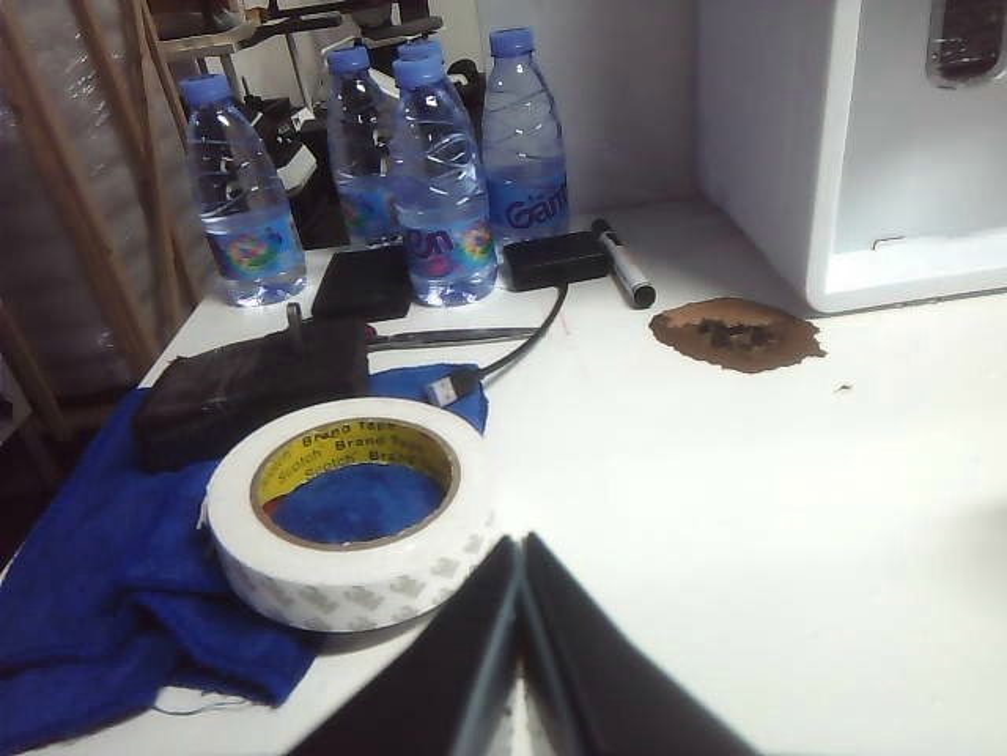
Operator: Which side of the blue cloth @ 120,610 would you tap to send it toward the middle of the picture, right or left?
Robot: Left.
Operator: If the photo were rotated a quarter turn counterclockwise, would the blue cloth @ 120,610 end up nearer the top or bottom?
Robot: Bottom.
